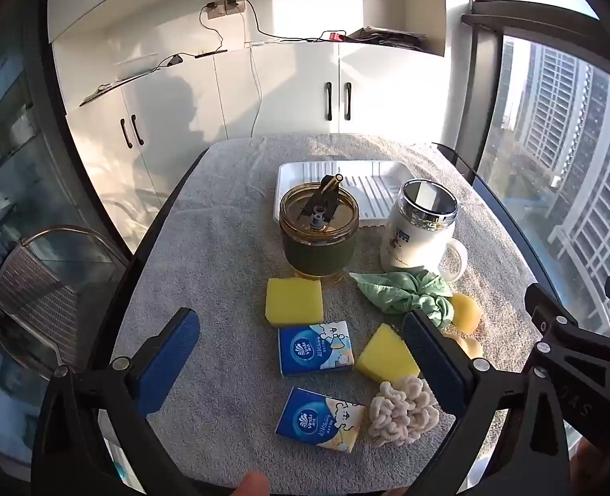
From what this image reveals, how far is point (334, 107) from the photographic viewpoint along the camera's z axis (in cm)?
70.2

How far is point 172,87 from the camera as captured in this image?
61.4 centimetres

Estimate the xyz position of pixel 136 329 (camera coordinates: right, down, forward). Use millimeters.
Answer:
(-235, 116, 277)

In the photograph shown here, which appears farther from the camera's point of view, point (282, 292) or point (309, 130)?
point (309, 130)

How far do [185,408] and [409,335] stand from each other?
25.2cm

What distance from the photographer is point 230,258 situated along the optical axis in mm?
363

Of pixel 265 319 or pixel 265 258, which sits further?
pixel 265 258

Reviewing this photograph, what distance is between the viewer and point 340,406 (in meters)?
0.20

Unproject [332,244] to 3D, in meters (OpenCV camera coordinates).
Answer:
(0.028, -0.003, 0.252)

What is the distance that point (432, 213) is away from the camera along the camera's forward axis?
9.44 inches

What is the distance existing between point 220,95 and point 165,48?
0.59 m

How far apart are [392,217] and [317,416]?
0.767ft

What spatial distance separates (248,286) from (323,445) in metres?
0.22

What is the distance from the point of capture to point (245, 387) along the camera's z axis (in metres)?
0.23

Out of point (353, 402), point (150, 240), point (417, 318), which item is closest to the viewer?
point (417, 318)

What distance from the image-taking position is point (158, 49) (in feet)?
2.41

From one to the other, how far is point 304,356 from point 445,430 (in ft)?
0.60

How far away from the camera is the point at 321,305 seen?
279mm

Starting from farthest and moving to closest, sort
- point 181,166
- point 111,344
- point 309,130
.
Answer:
point 181,166, point 309,130, point 111,344

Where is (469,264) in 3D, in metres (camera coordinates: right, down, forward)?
(0.262, 0.029, 0.333)

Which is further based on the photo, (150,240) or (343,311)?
(150,240)

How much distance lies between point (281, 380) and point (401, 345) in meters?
0.13

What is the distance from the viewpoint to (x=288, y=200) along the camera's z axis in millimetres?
275
